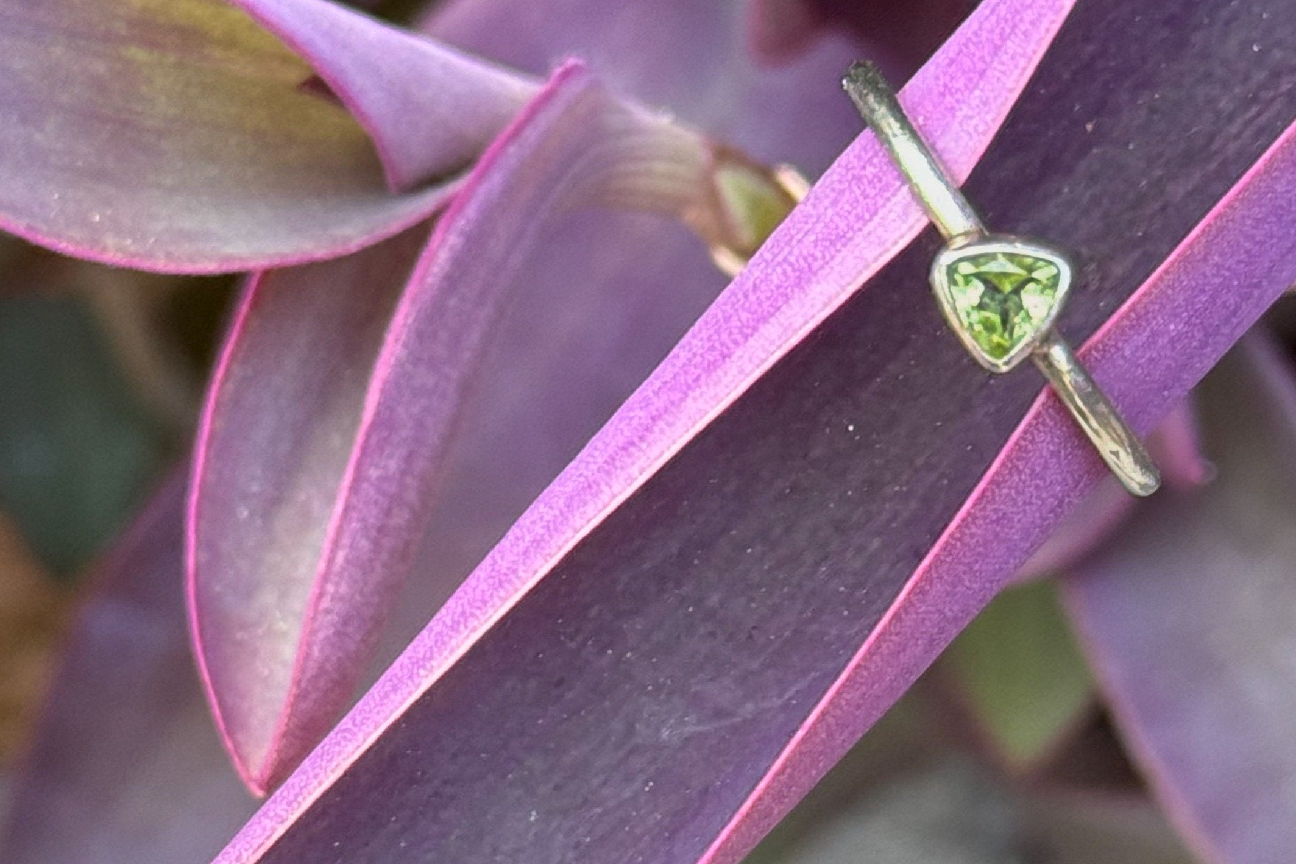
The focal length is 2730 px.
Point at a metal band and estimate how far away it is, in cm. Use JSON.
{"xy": [975, 231], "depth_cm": 10.8}
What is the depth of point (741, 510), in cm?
11.2
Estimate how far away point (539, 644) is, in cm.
11.1
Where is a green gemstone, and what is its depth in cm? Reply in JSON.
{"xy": [1002, 297], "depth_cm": 10.8}
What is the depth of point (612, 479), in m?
0.11
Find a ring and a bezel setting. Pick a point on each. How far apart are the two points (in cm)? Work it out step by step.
Ring: at (998, 286), depth ≈ 10.8 cm
Bezel setting: at (993, 250), depth ≈ 10.7 cm
Gap in the image plane ≈ 0.1 cm
Depth gap = 10.8 − 10.7 = 0.1 cm
Straight-line distance = √(gap in the image plane² + depth gap²) = √(0.1² + 0.1²) = 0.1 cm
